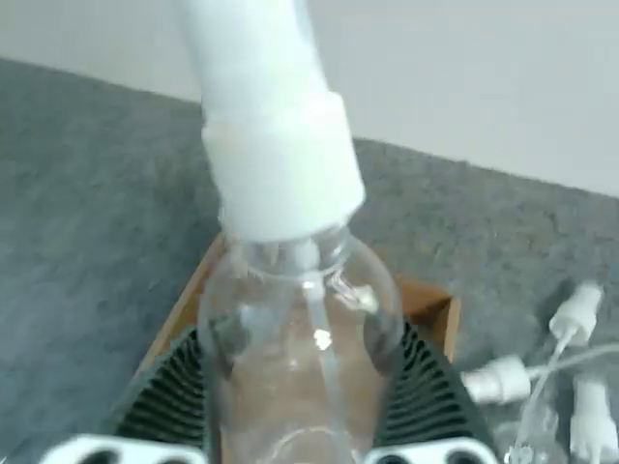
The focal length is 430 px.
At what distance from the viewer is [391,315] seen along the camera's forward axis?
0.101m

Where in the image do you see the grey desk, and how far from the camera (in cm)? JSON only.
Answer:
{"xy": [76, 193], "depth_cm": 34.6}

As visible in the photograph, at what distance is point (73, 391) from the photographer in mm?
258

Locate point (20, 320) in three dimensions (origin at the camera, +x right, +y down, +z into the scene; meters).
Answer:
(-0.194, 0.057, 0.283)

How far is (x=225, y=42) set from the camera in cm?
6.9

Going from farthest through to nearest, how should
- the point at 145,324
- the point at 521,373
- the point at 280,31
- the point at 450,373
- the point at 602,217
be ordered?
the point at 602,217 → the point at 145,324 → the point at 521,373 → the point at 450,373 → the point at 280,31

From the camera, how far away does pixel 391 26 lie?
308 mm

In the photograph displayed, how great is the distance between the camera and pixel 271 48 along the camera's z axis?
71mm

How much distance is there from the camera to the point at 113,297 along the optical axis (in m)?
0.295

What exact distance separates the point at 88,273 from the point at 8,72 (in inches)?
10.91

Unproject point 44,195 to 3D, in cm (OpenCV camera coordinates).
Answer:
(-21.8, -2.9, 34.5)

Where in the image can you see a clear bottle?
[301, 328]

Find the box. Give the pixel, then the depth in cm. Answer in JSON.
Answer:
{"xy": [439, 308], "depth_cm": 26.4}

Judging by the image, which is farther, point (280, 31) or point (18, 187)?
point (18, 187)

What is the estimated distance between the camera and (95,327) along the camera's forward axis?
0.282 m

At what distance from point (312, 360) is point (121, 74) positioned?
0.418m

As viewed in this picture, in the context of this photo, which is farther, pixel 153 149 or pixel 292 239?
pixel 153 149

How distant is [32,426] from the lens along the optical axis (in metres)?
0.246

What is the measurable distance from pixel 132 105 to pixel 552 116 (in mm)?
358

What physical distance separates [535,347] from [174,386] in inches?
10.04
